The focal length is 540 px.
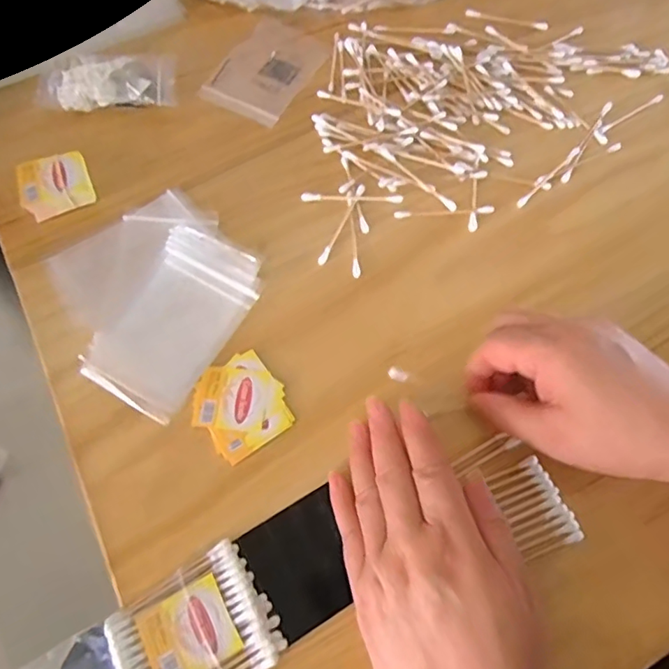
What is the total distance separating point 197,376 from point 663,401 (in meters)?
0.26

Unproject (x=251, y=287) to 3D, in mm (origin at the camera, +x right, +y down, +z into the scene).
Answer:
(-56, -32, 360)

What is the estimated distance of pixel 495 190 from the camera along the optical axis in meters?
0.40

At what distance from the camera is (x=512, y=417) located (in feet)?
0.97

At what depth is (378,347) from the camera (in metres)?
0.35

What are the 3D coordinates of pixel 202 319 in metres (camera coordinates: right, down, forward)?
(-0.087, -0.010, 0.354)

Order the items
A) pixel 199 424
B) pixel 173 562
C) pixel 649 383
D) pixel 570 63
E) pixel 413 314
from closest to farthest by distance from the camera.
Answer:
pixel 649 383, pixel 173 562, pixel 199 424, pixel 413 314, pixel 570 63

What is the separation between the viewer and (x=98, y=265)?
1.213ft

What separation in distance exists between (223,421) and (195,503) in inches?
1.93

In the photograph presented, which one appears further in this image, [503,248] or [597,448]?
[503,248]

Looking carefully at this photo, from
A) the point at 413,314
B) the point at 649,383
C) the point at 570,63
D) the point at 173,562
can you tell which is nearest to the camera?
the point at 649,383

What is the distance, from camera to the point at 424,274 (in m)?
0.38

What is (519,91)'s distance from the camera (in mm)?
445

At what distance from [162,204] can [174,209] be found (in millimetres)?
10

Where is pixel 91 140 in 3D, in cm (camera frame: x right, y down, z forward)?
(-18.7, -15.0, 41.3)

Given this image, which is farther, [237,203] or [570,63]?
[570,63]

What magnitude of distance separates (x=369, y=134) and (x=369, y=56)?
3.56 inches

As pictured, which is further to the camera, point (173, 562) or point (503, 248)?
point (503, 248)

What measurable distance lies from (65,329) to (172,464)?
119 mm

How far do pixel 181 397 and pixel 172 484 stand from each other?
0.172 ft

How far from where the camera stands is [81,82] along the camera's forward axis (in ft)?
1.35

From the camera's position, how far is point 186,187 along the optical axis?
40.1 centimetres

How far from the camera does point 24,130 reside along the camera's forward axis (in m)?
0.41
